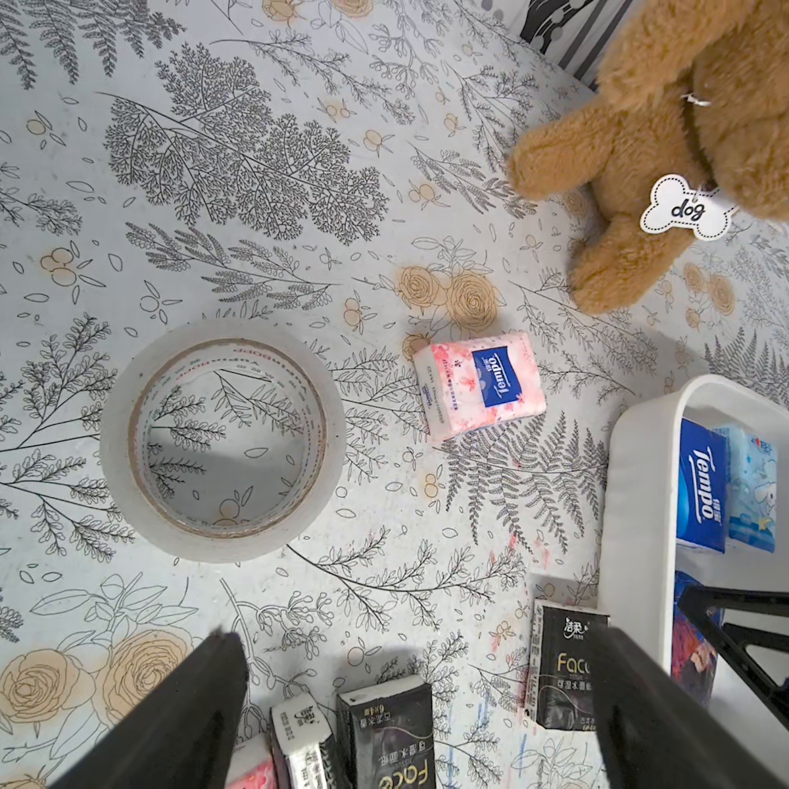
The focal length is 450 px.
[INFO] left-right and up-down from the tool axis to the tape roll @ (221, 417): left: 0.095 meters / down: 0.025 meters
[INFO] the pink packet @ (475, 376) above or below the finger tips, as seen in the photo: above
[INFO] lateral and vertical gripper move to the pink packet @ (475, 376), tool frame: right: 0.041 meters / down: 0.021 meters
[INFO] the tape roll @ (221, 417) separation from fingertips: 0.170 meters
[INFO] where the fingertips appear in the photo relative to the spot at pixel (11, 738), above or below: above
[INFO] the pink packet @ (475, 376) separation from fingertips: 0.183 meters
